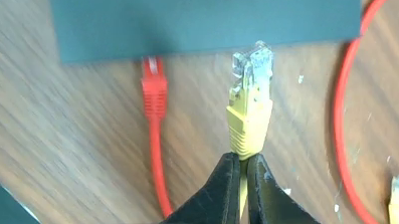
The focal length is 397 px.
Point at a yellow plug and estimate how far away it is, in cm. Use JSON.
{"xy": [249, 107], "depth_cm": 11.5}
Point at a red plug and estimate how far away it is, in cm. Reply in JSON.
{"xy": [153, 82], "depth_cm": 20.3}
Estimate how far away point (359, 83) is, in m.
0.26
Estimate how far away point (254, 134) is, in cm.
12.3
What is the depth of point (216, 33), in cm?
19.9
